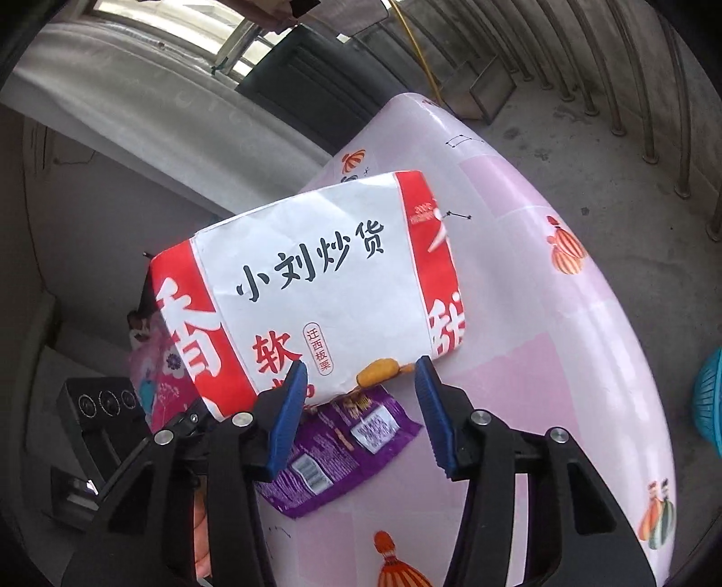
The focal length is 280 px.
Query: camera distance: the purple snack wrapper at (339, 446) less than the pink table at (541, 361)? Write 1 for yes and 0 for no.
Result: 0
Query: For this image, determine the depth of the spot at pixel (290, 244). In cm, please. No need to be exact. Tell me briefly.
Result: Looks like 13 centimeters.
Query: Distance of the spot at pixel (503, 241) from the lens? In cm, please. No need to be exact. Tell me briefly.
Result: 19 centimeters or so.
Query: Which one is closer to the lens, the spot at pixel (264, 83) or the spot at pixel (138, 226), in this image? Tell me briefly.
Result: The nearer one is the spot at pixel (264, 83).
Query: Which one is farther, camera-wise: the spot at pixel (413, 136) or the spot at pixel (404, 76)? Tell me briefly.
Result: The spot at pixel (404, 76) lies farther out.
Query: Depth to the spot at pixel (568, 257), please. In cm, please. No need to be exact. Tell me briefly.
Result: 15 centimeters or so.
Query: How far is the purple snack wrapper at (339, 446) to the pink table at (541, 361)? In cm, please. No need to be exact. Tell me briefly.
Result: 16 centimeters
